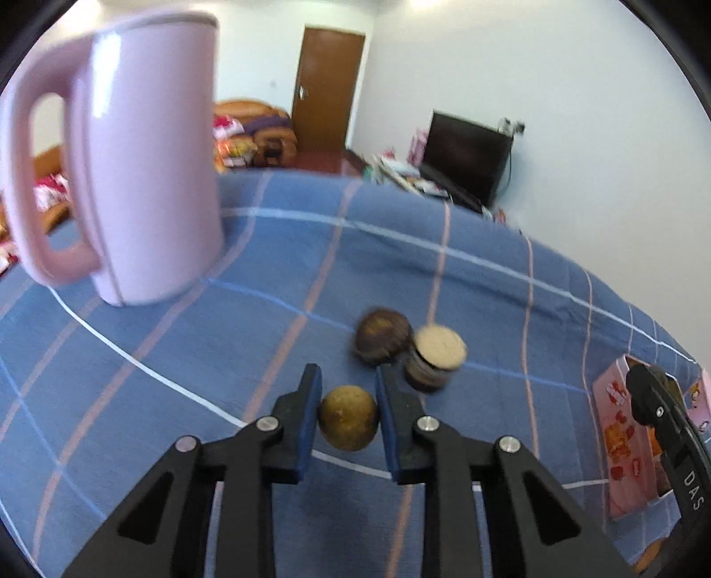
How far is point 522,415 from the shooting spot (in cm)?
15.2

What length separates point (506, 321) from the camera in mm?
202

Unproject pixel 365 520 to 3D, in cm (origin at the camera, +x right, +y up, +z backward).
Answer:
(0.8, -10.2, -9.8)

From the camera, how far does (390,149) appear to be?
2.496 meters

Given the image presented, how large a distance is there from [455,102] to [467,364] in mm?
2134

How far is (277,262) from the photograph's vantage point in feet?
0.736

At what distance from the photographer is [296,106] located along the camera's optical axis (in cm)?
306.1

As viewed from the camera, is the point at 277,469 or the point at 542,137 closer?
the point at 277,469

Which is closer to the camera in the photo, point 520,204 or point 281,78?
point 520,204

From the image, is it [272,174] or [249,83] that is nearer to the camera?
[272,174]

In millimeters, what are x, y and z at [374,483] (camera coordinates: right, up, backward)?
(14, -89, -114)

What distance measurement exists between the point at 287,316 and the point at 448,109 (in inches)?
86.01

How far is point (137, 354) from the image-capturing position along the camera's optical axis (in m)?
0.137

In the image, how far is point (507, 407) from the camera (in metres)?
0.156

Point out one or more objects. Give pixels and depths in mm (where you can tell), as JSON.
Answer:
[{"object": "dark brown round fruit", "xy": [382, 335], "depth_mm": 160}, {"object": "small round olive-brown fruit", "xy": [348, 417], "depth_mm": 95}, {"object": "blue checked cloth", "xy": [178, 356], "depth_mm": 144}, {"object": "loop handle", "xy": [21, 178]}]

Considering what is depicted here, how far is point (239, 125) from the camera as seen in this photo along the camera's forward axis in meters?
2.476

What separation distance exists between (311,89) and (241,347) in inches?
163.35

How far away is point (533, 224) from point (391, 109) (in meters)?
2.152
